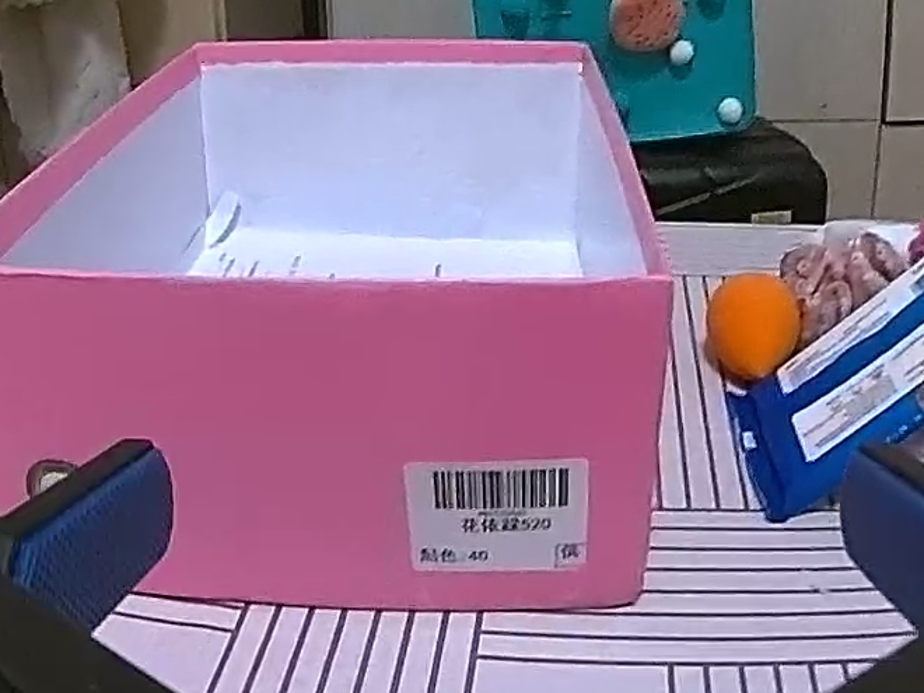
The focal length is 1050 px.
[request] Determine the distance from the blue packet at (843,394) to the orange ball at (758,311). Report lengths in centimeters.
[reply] approximately 7.2 cm
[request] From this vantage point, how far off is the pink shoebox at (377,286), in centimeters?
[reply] approximately 26.1 cm
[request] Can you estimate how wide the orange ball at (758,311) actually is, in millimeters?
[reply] approximately 39 mm
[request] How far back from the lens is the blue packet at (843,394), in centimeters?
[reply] approximately 35.8 cm
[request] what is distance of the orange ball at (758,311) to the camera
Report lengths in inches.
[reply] approximately 16.7 in
